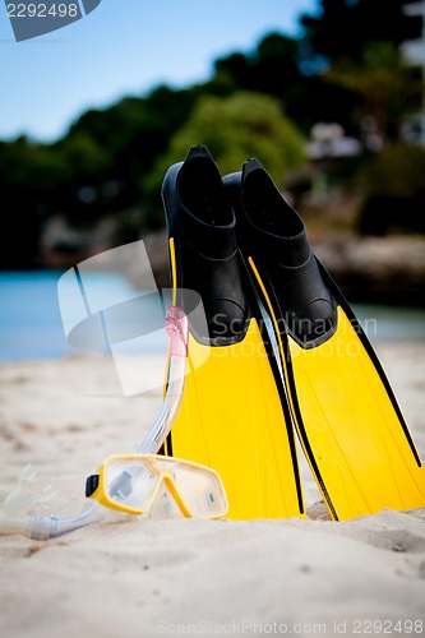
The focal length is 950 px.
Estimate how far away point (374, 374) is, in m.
1.311
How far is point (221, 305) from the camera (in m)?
1.249
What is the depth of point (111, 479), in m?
1.071
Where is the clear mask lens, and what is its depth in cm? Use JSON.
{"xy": [169, 471], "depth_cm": 109.8}
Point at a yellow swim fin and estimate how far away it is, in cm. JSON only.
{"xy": [226, 354], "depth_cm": 125.6}
